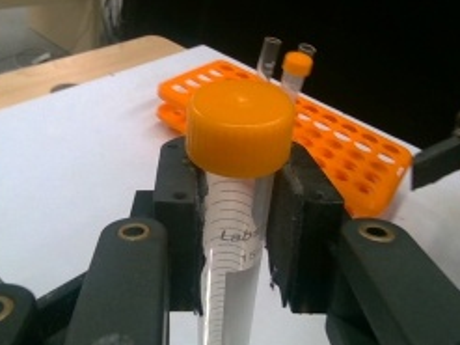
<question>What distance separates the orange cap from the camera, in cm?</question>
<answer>8.5 cm</answer>
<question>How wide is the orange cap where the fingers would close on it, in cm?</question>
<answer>2.3 cm</answer>
